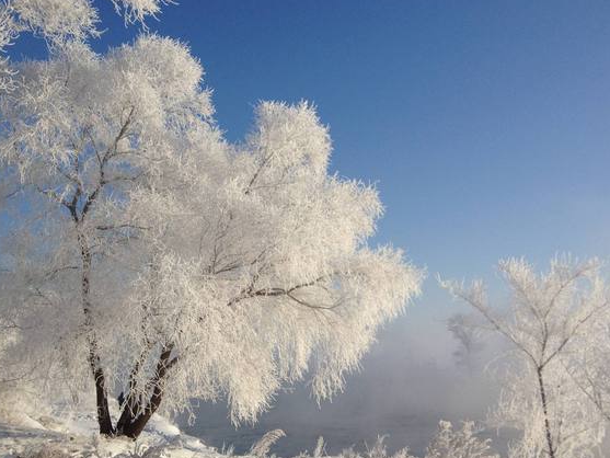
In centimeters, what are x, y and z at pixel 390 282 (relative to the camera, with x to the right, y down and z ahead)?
(175, 108, 946)

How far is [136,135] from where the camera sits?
9.28 m

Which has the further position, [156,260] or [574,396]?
[574,396]

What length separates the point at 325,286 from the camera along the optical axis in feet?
31.6

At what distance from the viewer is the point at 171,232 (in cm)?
797

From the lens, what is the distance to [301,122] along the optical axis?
955 cm

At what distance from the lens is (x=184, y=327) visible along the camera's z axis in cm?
686

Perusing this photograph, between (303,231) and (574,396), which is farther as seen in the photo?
(574,396)

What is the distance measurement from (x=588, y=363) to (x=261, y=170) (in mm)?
7942

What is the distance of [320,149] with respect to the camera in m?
9.88

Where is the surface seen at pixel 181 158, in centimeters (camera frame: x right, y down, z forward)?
(-239, -137, 899)

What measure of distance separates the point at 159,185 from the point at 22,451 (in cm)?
467

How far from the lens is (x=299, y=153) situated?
9.44 metres

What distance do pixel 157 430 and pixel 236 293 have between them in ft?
33.2

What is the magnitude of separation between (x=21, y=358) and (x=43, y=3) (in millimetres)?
5798

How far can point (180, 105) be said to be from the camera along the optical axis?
1035 cm

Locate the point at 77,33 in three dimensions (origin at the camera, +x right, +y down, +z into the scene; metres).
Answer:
(-3.39, -2.91, 6.91)

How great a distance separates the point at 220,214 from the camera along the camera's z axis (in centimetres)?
784

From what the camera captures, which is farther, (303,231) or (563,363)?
(563,363)

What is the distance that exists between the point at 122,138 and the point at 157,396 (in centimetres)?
483

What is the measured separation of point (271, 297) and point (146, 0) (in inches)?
218
